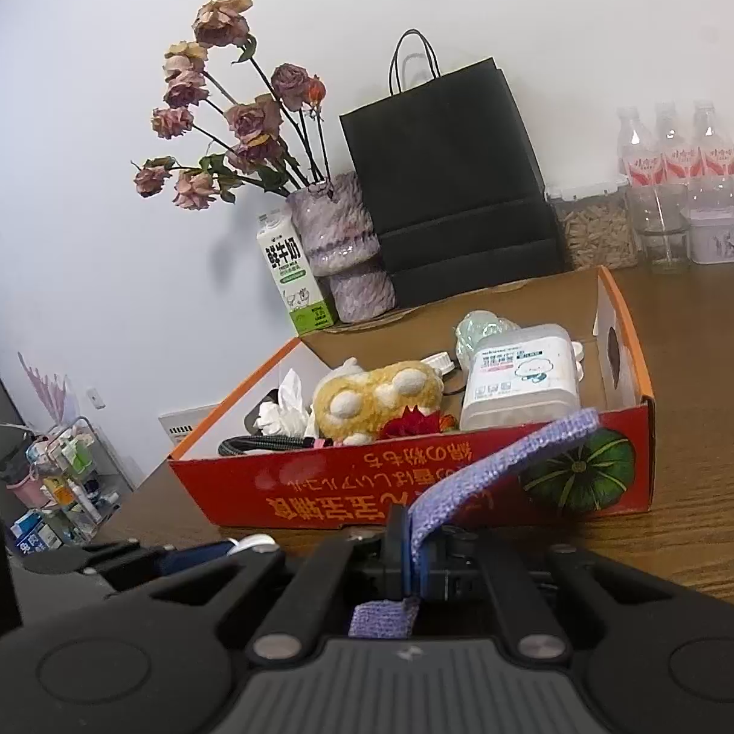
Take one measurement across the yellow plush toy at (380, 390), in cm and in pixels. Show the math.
Actual size: about 9.9 cm
Edges: (316, 421), (431, 367)
Apparent size = sqrt((431 - 316)^2 + (421 - 367)^2) = 127 px
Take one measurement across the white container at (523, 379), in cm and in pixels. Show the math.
Actual size: about 6.1 cm
Edges: (468, 382), (575, 369)
Apparent size = sqrt((575 - 468)^2 + (382 - 369)^2) = 108 px
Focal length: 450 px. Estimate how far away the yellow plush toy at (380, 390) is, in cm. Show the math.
Distance = focal length * actual size / apparent size = 450 * 9.9 / 127 = 35.1 cm
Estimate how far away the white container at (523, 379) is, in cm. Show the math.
Distance = focal length * actual size / apparent size = 450 * 6.1 / 108 = 25.4 cm
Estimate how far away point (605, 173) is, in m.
0.573
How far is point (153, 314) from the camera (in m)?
1.063
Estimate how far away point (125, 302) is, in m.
1.075
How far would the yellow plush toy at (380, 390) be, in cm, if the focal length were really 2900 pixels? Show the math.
Distance = focal length * actual size / apparent size = 2900 * 9.9 / 127 = 226.1 cm
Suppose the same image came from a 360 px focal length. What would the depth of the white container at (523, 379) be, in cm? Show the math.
Distance = focal length * actual size / apparent size = 360 * 6.1 / 108 = 20.3 cm
